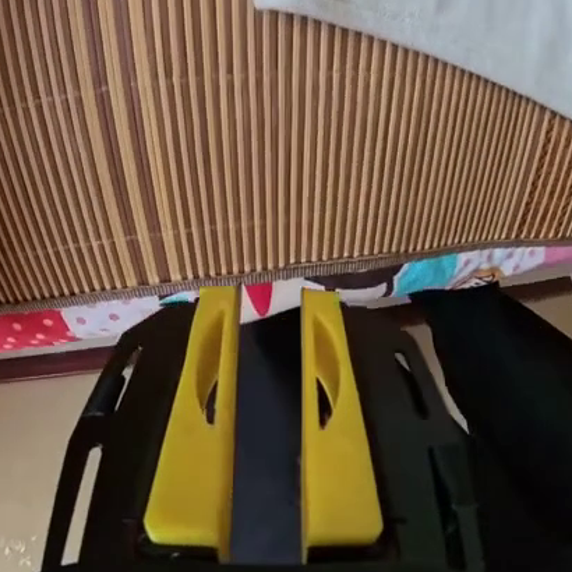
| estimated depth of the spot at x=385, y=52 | 0.248 meters. |
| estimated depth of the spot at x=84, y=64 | 0.211 meters. |
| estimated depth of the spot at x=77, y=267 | 0.299 meters. |
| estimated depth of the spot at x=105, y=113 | 0.234 meters. |
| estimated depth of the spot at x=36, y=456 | 1.054 meters. |
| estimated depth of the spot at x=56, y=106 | 0.222 meters. |
